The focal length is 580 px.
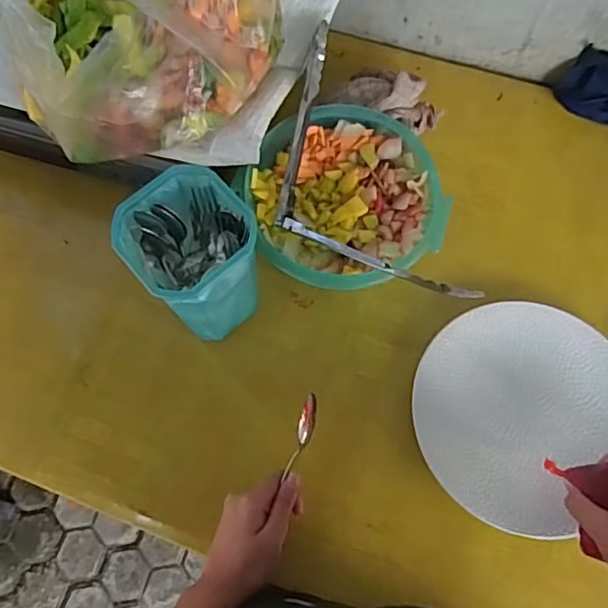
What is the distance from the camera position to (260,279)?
0.597 metres

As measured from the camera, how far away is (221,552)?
473mm

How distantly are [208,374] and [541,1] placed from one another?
509 mm

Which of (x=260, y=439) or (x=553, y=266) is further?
(x=553, y=266)

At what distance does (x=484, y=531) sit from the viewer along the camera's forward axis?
52.2 centimetres

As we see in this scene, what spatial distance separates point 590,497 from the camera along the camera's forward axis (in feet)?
1.511

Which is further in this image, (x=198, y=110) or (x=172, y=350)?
(x=172, y=350)

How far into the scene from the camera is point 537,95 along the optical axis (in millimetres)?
676

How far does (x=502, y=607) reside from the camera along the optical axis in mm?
508

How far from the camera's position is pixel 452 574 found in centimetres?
51.7

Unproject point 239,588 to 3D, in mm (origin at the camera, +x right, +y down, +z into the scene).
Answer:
(-50, 218, 460)

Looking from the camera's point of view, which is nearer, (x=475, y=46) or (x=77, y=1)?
(x=77, y=1)

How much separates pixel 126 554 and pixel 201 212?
985 mm

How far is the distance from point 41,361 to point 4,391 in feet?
0.144

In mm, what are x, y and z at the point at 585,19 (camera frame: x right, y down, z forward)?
(290, -294, 594)

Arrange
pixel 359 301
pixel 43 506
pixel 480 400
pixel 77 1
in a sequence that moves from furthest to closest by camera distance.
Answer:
pixel 43 506 → pixel 359 301 → pixel 480 400 → pixel 77 1

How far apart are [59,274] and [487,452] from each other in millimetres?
459

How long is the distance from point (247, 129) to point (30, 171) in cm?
29.2

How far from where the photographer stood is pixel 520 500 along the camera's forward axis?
516 mm

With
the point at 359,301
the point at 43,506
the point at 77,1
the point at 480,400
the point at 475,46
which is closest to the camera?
the point at 77,1

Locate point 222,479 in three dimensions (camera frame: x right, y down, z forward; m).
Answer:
(-0.077, 0.161, 0.545)

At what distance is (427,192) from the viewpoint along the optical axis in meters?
0.568

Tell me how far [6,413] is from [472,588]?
45.4cm
